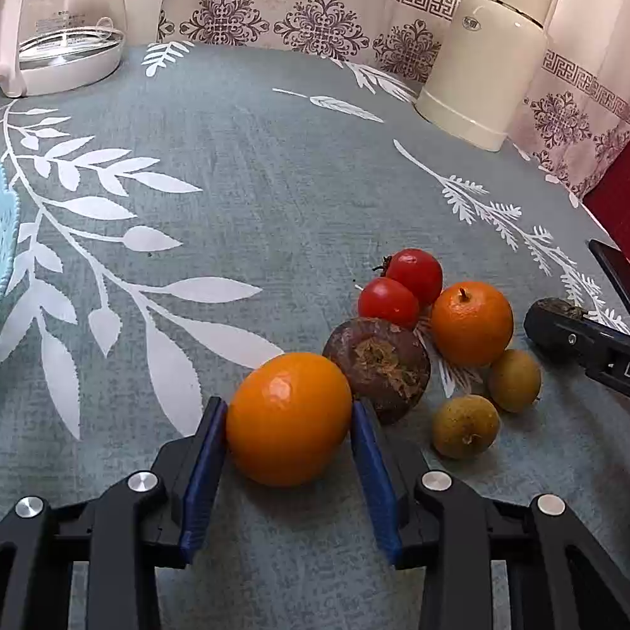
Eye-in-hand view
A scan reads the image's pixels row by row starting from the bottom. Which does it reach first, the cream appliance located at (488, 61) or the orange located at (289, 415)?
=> the orange
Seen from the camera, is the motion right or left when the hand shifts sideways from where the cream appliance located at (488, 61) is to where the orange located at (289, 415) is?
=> left
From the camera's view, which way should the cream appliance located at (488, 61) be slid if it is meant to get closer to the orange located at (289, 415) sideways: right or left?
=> left
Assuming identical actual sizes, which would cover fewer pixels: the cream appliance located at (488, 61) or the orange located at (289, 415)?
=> the cream appliance
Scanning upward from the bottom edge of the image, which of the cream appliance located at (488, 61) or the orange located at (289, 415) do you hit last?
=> the cream appliance
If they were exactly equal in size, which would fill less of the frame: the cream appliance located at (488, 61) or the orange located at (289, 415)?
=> the cream appliance
